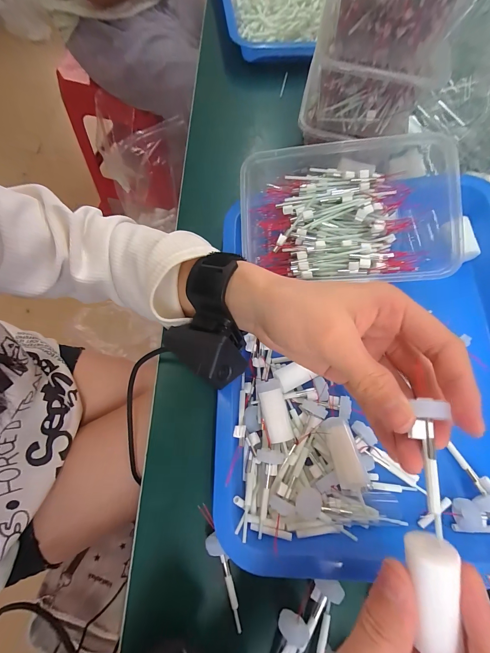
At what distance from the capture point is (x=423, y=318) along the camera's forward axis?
0.144m

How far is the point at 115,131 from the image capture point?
2.785ft

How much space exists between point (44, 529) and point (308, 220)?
0.433 m

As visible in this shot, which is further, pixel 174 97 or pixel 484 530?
pixel 174 97

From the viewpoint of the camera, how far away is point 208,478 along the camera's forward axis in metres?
0.231

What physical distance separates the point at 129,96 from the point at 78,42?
0.133m

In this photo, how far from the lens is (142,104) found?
0.769 meters

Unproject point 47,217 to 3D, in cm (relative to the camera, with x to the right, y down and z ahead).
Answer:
(-16.2, -8.9, 23.0)

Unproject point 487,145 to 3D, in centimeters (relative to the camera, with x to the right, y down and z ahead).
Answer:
(29.8, -22.2, 34.9)

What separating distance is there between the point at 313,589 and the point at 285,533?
0.156 ft

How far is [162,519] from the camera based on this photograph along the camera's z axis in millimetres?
215

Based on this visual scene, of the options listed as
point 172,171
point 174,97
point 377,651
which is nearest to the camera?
point 377,651

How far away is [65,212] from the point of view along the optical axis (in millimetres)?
231

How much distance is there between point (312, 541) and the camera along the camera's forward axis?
195mm

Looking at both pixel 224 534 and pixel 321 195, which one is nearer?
pixel 224 534

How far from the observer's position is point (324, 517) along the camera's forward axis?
0.205m

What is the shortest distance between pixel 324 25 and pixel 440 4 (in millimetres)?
116

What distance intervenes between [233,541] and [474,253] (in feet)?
1.042

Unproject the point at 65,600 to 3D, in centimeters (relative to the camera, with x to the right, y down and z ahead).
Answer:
(-38.3, 58.8, 58.0)

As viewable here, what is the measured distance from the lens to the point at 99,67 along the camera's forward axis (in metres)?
0.711

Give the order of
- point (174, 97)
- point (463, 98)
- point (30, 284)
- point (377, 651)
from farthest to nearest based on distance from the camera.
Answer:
point (174, 97)
point (463, 98)
point (30, 284)
point (377, 651)

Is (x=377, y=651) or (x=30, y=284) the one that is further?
(x=30, y=284)

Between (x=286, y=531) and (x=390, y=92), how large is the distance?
0.422m
